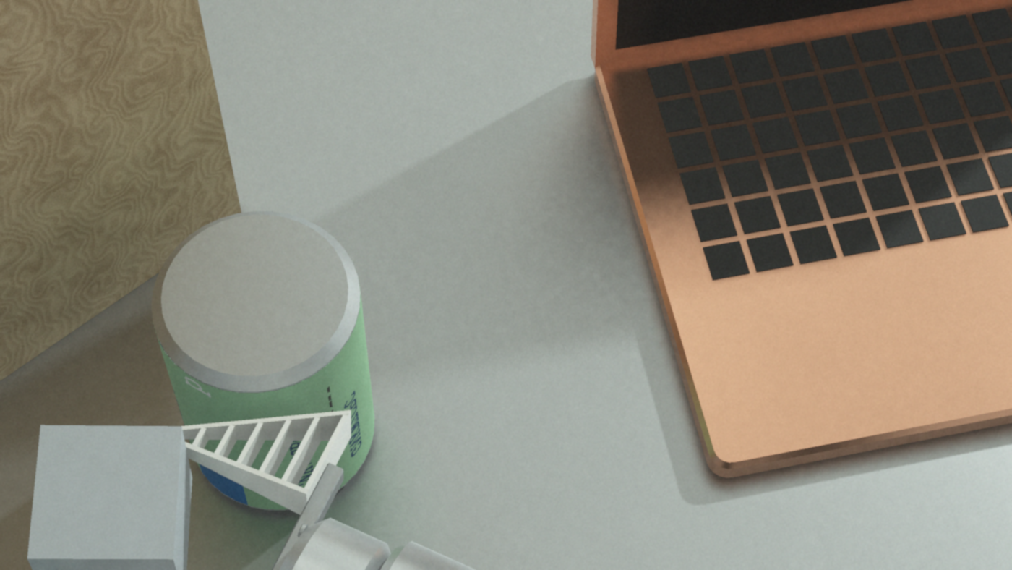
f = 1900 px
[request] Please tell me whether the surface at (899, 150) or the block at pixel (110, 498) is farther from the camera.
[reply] the surface at (899, 150)
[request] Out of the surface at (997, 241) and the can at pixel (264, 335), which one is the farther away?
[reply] the surface at (997, 241)
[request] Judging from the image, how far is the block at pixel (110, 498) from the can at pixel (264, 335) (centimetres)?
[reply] 8.8 cm
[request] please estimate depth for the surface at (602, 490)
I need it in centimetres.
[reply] 75.3 cm
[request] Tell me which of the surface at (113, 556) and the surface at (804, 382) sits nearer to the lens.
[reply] the surface at (113, 556)
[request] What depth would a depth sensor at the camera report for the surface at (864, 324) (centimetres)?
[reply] 77.8 cm
